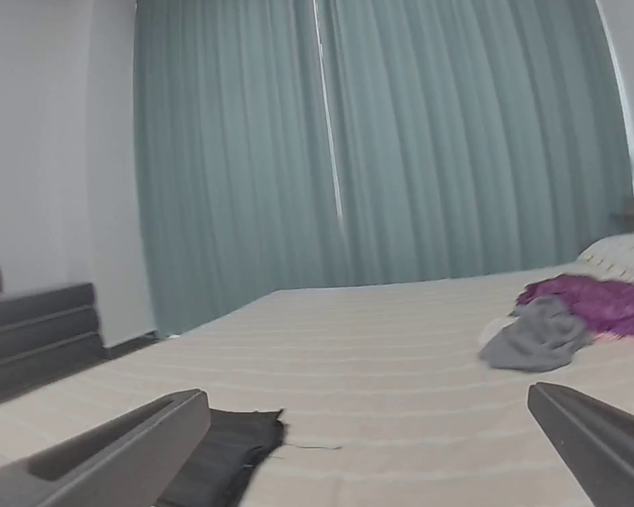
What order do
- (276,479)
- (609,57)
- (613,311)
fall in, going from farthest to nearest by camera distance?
(609,57)
(613,311)
(276,479)

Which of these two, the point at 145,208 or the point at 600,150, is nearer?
the point at 600,150

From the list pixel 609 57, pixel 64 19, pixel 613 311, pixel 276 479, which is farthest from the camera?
pixel 64 19

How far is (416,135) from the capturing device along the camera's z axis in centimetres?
181.1

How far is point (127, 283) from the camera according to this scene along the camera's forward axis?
8.181 ft

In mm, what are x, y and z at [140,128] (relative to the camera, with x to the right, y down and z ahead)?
(-1429, -964, 2569)

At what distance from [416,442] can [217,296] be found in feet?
7.075

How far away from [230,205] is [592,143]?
2222 millimetres

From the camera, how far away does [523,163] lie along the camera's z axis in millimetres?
1621

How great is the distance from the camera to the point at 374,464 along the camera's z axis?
0.437 meters

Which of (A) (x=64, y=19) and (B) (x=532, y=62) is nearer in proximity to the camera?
(B) (x=532, y=62)

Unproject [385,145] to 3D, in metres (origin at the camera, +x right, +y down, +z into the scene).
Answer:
(0.378, -0.604, 1.888)

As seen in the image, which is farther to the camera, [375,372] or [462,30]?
[462,30]

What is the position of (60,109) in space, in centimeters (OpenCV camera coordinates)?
(-198.8, -103.2, 224.6)

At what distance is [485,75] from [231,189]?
67.47 inches

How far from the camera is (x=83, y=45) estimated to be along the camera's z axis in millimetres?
2127

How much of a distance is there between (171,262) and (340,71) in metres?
1.804

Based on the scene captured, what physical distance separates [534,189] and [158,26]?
9.840 ft

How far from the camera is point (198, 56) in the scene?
229.0 cm

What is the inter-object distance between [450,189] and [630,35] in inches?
49.88

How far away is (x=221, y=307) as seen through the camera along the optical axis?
2.449 meters

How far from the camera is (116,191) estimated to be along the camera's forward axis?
7.974ft

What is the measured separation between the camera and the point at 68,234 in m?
2.273
